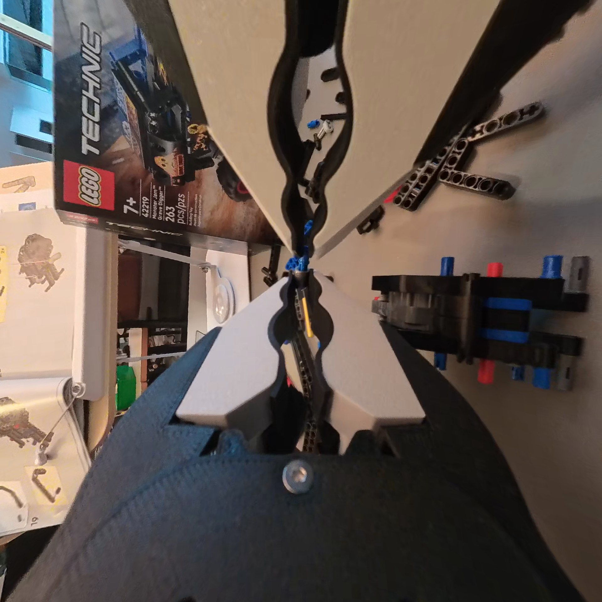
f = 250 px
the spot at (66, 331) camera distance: 0.267 m.
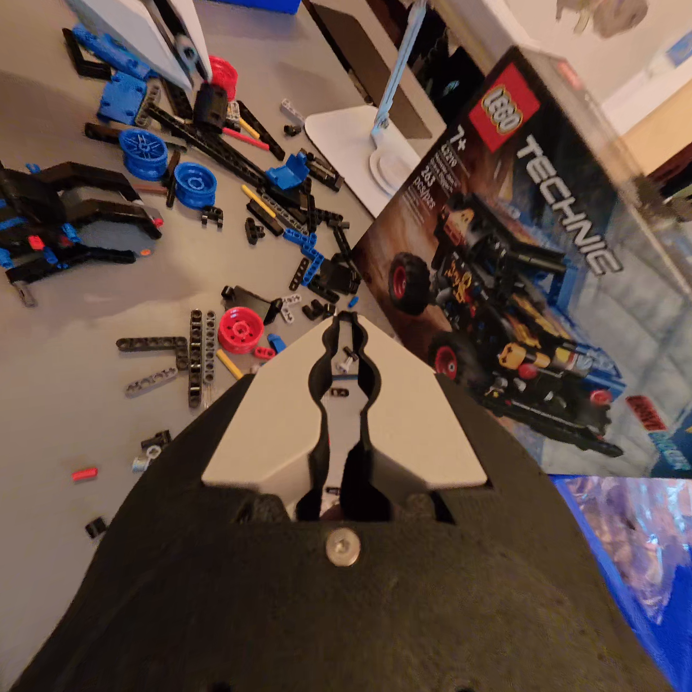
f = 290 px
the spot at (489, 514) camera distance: 0.058 m.
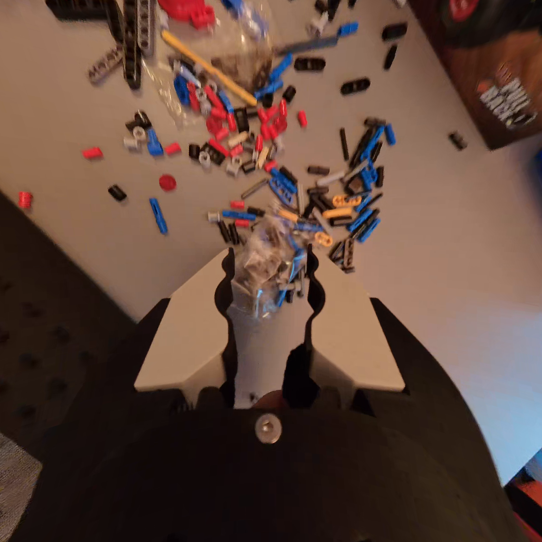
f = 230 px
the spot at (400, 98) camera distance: 0.183 m.
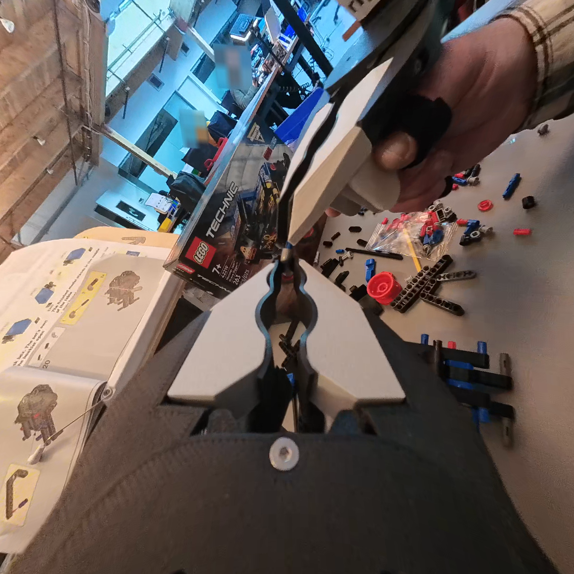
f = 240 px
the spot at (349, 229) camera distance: 0.371 m.
